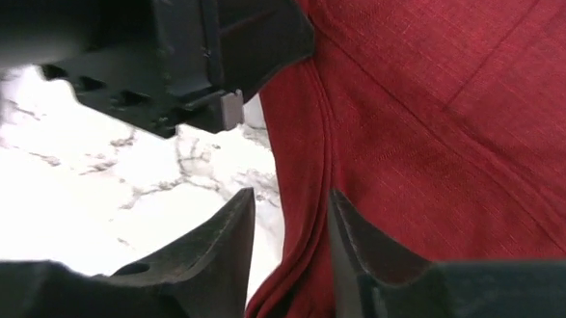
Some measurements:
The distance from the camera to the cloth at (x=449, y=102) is 17.9 centimetres.
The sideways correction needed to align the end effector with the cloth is 7.5 centimetres right.
